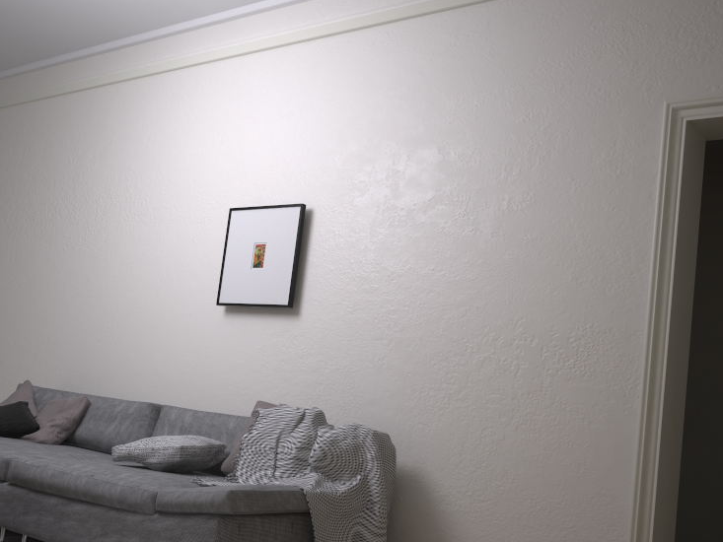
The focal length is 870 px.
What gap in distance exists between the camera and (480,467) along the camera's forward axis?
12.7ft

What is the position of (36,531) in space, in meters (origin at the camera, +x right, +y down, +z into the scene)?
(-1.45, 1.17, 3.88)

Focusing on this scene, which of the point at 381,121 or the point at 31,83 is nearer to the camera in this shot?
the point at 381,121

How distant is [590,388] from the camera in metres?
3.64

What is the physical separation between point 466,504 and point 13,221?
4.46 meters

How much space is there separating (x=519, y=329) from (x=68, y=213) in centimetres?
374

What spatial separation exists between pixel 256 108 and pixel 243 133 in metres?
0.17

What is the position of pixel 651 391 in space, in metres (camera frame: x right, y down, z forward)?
(1.16, 0.48, 3.46)

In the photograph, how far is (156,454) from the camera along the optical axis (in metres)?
4.02

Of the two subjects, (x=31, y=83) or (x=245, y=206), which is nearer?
(x=245, y=206)

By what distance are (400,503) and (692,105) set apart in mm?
2185

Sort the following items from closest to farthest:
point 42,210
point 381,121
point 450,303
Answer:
point 450,303 < point 381,121 < point 42,210

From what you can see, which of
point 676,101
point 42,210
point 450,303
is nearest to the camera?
point 676,101

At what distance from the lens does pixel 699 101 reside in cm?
358

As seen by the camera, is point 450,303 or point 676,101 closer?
point 676,101

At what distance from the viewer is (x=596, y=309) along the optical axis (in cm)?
369

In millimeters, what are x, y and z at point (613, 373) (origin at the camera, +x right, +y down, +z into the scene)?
(1043, 427, 3591)

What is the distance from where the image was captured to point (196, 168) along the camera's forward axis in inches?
217

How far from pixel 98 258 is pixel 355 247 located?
2236 millimetres

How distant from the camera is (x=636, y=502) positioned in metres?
3.40

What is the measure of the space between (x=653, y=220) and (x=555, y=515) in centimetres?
130

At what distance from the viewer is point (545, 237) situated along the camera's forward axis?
391cm

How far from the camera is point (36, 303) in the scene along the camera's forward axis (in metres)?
6.32
